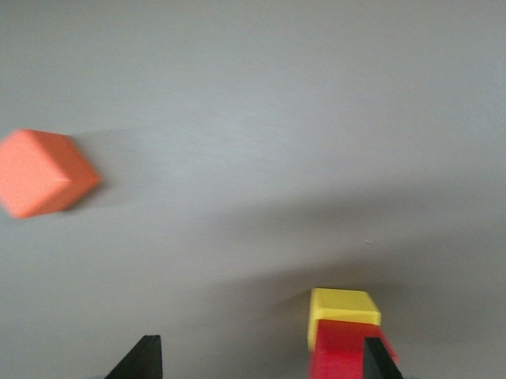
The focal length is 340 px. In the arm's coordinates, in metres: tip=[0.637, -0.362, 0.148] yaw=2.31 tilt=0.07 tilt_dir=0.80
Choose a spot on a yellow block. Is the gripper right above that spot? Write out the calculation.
Yellow block: at (342, 308)
Where the gripper would land: (272, 257)
Gap right in the picture ~ 0.057 m
Gap up in the picture ~ -0.033 m
Picture right, in the arm's axes = (cos(yaw), sin(yaw)) = (cos(2.31), sin(2.31)) = (-0.674, 0.739)
Picture up, in the arm's axes = (-sin(yaw), cos(yaw)) = (-0.739, -0.674)
Move = gap right * picture right + gap up * picture up = 0.057 * (-0.674, 0.739) + (-0.033) * (-0.739, -0.674) = (-0.014, 0.064) m
Goal = tip + move = (0.637, -0.362) + (-0.014, 0.064) = (0.623, -0.298) m
Length of the move = sqrt((-0.014)**2 + 0.064**2) = 0.066 m
Lined up (within 0.02 m)? 0.066 >= 0.02, so no
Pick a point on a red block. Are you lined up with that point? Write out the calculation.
Red block: at (346, 375)
Where the gripper would land: (272, 257)
Gap right in the picture ~ 0.049 m
Gap up in the picture ~ -0.052 m
Picture right, in the arm's axes = (cos(yaw), sin(yaw)) = (cos(2.31), sin(2.31)) = (-0.674, 0.739)
Picture up, in the arm's axes = (-sin(yaw), cos(yaw)) = (-0.739, -0.674)
Move = gap right * picture right + gap up * picture up = 0.049 * (-0.674, 0.739) + (-0.052) * (-0.739, -0.674) = (0.005, 0.071) m
Goal = tip + move = (0.637, -0.362) + (0.005, 0.071) = (0.642, -0.291) m
Length of the move = sqrt(0.005**2 + 0.071**2) = 0.071 m
Lined up (within 0.02 m)? 0.071 >= 0.02, so no
